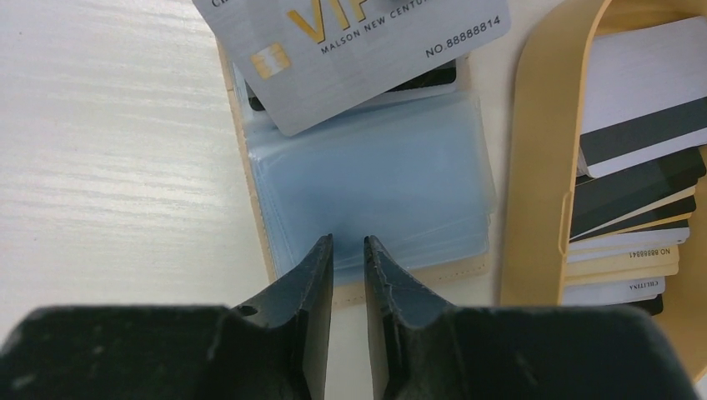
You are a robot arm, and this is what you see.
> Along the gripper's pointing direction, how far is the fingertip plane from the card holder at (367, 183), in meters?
Approximately 0.019 m.
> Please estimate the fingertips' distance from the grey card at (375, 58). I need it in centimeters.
Approximately 7.2 cm.
